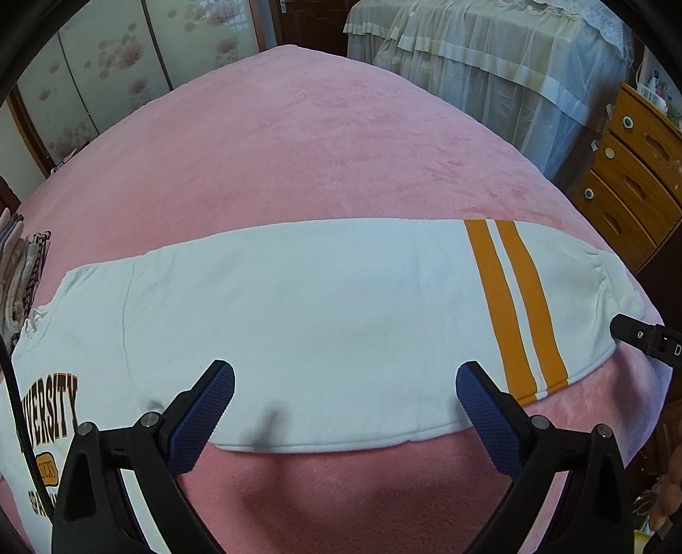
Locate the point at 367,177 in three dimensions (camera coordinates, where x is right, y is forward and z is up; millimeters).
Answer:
(25, 239, 93)

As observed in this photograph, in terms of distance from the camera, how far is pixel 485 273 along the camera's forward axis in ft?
0.546

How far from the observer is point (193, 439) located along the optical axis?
7.0 centimetres

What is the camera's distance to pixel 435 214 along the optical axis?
0.205 m

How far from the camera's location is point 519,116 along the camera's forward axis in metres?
0.602

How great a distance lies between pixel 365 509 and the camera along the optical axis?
105 mm

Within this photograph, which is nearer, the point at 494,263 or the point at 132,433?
the point at 132,433

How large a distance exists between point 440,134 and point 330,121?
142mm

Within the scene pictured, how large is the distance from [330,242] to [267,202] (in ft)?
0.275

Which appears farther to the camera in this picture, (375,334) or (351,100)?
(351,100)

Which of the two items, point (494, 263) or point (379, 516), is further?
point (494, 263)

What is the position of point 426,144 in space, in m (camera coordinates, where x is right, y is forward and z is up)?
(0.096, 0.267, 0.151)

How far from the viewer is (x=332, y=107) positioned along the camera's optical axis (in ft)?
1.123

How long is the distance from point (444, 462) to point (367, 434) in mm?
48

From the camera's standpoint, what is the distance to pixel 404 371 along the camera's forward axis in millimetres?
142

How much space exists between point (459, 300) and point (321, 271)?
0.094 m

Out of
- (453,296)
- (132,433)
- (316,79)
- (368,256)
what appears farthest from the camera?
(316,79)

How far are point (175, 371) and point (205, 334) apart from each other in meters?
0.035

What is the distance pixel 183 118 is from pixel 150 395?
614 millimetres

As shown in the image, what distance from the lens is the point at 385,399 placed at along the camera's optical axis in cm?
13.5

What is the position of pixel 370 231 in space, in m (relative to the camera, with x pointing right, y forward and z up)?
(0.022, 0.199, 0.034)

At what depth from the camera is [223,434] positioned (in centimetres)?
12.6

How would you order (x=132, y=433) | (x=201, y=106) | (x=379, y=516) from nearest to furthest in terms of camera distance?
(x=132, y=433) < (x=379, y=516) < (x=201, y=106)
